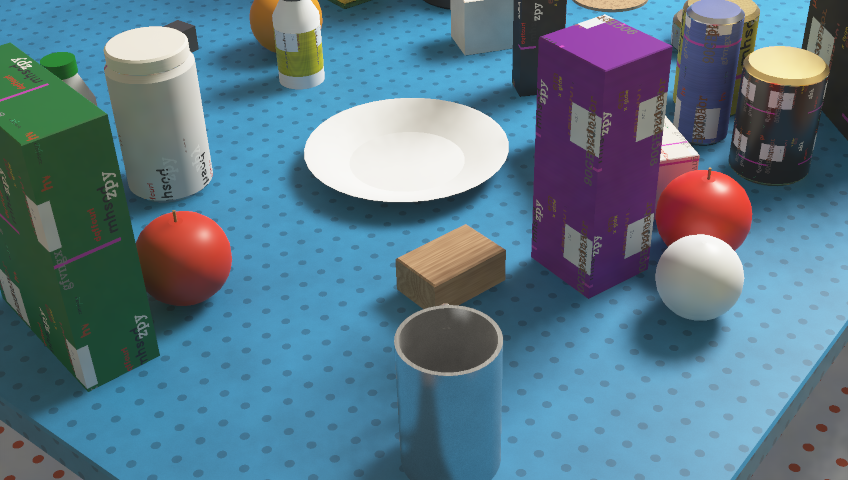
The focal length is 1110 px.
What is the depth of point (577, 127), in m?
0.825
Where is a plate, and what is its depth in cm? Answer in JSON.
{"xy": [406, 150], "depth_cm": 108.7}
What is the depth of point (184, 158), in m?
1.005
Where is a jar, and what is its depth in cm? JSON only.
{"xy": [158, 113], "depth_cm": 97.0}
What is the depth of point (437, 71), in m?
1.234
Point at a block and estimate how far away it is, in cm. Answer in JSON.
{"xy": [451, 268], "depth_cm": 87.7}
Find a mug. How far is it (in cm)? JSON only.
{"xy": [446, 403], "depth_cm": 68.2}
